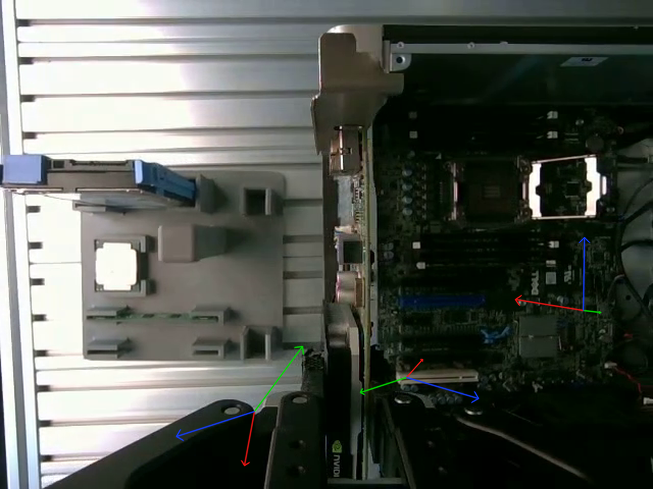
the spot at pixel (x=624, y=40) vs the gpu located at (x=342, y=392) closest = gpu located at (x=342, y=392)
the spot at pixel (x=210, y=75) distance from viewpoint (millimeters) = 436
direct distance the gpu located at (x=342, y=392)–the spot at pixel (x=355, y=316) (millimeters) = 29
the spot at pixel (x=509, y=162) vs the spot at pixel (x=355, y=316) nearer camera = spot at pixel (x=355, y=316)
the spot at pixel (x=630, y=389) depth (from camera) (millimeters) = 424
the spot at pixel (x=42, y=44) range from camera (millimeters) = 432
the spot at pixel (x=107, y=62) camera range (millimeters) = 434
